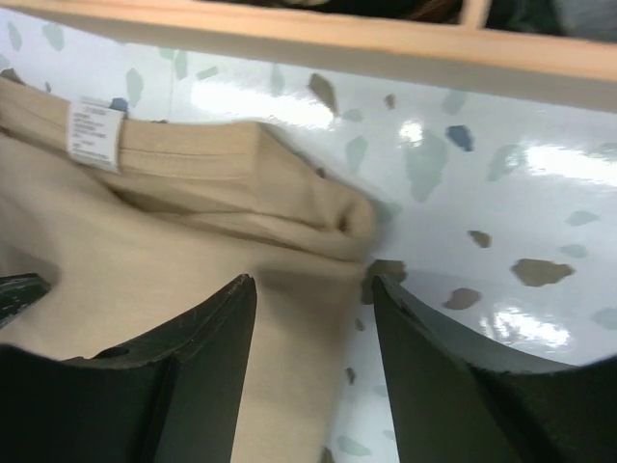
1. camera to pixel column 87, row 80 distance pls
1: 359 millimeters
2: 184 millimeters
2: 184 millimeters
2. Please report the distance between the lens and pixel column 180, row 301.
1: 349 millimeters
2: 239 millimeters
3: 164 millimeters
3: 164 millimeters
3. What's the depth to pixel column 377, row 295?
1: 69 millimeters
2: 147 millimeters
2: 147 millimeters
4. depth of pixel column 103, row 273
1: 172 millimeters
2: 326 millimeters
1: 172 millimeters
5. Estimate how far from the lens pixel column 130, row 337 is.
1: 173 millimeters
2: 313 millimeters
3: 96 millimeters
1: 173 millimeters
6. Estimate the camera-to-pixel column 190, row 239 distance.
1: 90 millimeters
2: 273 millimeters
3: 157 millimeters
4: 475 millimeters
3: 157 millimeters
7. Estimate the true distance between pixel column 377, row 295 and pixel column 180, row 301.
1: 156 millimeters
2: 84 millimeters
2: 84 millimeters
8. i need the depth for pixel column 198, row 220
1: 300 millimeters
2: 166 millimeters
2: 166 millimeters
